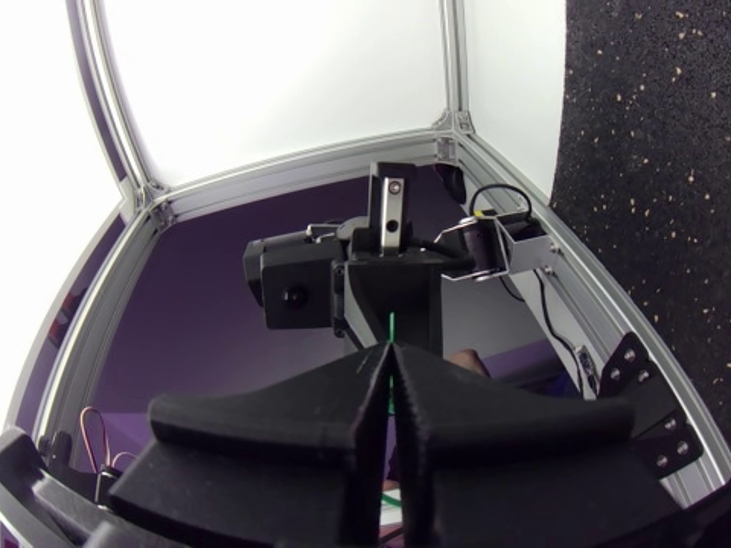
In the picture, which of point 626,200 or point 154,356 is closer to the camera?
point 626,200

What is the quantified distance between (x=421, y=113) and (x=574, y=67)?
45.8 centimetres

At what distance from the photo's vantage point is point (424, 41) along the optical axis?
0.597 meters

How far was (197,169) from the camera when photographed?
2.370 feet

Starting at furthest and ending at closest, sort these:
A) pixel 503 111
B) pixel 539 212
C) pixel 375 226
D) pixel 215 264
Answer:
1. pixel 215 264
2. pixel 503 111
3. pixel 539 212
4. pixel 375 226

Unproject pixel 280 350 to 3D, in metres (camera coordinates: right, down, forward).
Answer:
(-0.400, 0.362, 1.572)

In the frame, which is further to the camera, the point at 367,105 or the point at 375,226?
the point at 367,105

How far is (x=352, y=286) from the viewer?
163 mm

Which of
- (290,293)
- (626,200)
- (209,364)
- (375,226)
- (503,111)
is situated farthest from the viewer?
(209,364)

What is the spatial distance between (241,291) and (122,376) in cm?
87.4

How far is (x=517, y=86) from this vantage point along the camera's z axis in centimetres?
44.2

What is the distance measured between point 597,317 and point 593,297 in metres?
0.024

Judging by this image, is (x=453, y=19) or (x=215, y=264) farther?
(x=215, y=264)

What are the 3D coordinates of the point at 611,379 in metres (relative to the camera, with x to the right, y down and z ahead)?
(0.271, 0.124, 0.303)

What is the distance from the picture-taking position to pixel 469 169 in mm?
673

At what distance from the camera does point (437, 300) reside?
16.7 cm

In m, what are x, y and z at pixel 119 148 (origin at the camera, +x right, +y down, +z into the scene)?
(-0.559, -0.268, 0.593)

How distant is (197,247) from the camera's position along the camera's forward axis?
80.01 inches

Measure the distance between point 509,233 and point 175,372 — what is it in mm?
1691

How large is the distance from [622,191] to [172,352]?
189.7 cm

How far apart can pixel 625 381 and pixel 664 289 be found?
0.354 feet

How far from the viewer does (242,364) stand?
60.52 inches

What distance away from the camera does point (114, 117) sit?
1.815 feet
